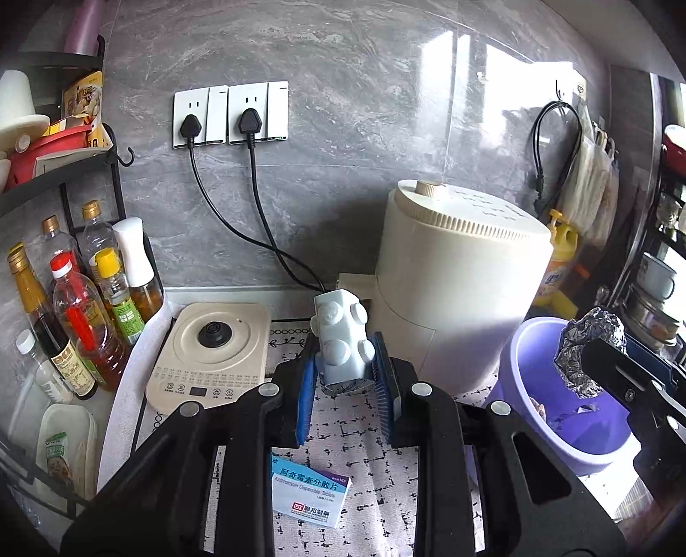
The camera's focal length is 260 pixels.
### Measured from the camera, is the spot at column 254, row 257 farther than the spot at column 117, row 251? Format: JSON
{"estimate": true}

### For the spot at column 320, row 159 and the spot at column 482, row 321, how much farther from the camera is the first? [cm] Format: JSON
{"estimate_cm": 11.1}

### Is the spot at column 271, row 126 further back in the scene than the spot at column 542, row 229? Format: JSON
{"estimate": true}

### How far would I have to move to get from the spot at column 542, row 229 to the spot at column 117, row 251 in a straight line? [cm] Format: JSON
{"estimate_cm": 56.7}

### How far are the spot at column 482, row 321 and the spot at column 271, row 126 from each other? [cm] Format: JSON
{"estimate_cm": 36.4}

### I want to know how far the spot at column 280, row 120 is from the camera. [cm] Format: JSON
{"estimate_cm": 31.4}

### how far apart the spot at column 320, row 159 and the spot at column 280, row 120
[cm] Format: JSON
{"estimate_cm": 8.5}

